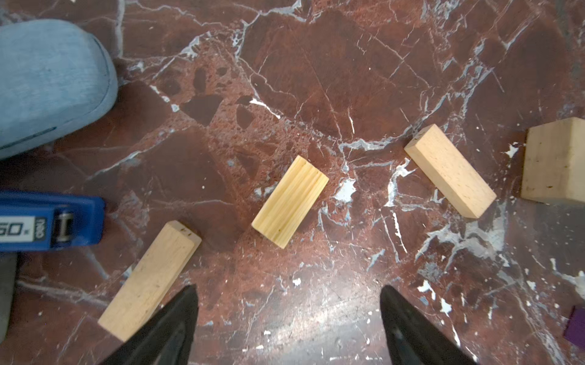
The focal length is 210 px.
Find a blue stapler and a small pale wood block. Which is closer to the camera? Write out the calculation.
Blue stapler: at (65, 217), depth: about 12.8 cm
Small pale wood block: at (283, 212), depth: about 15.1 cm
Depths: 12.8 < 15.1
Answer: blue stapler
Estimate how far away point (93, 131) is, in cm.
15.5
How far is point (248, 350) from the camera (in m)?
0.16
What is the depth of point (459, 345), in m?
0.17
